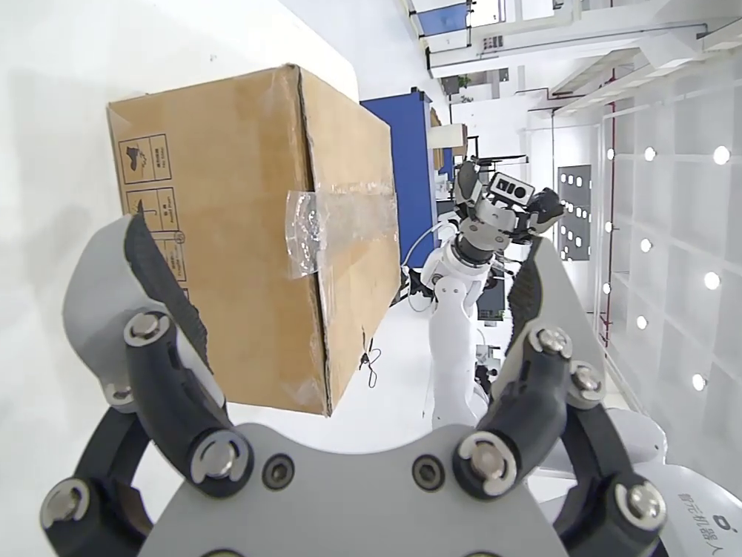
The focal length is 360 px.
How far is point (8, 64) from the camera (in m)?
0.200
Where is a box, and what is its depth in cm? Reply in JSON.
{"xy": [259, 183], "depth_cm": 23.8}
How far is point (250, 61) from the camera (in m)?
0.461
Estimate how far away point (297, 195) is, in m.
0.214
